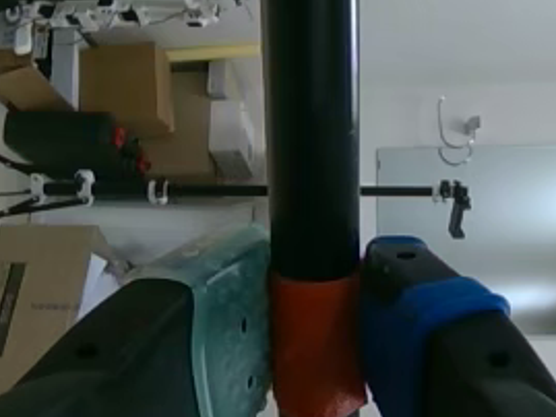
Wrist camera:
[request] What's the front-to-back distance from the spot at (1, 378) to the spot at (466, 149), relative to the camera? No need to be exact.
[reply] Roughly 0.6 m
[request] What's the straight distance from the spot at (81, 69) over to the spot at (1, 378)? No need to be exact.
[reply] Roughly 0.9 m
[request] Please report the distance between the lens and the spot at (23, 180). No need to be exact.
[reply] Roughly 2.1 m
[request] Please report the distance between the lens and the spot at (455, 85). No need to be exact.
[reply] Roughly 2.5 m
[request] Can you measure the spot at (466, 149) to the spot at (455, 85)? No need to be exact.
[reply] Roughly 0.2 m
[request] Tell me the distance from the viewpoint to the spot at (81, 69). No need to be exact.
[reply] Roughly 2.3 m
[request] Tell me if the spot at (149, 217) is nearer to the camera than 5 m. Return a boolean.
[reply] True
